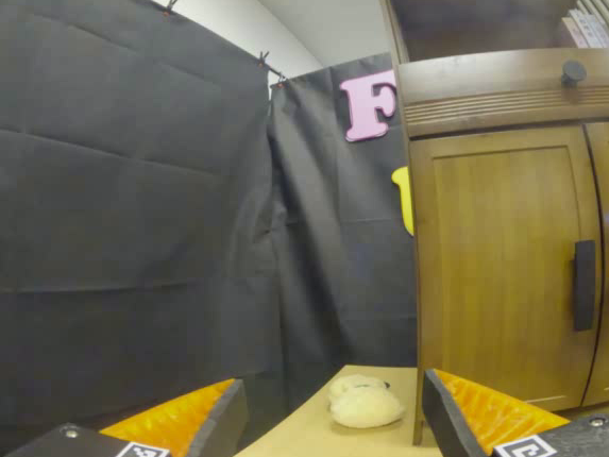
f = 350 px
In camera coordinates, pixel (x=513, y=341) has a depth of 304mm.
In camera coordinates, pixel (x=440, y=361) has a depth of 336mm.
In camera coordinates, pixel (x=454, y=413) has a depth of 90mm.
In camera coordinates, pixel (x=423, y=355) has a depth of 346mm.
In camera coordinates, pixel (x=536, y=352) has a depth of 293mm.
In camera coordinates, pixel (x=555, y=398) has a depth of 278mm.
